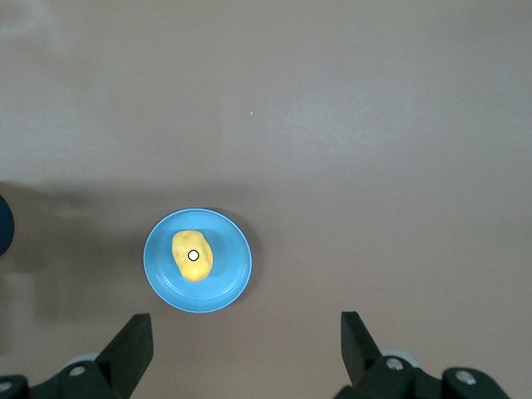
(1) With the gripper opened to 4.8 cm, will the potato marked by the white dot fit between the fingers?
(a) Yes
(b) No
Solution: (b) No
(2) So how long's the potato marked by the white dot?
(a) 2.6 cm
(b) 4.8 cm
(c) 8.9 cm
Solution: (c) 8.9 cm
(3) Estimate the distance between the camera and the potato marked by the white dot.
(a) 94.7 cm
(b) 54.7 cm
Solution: (b) 54.7 cm
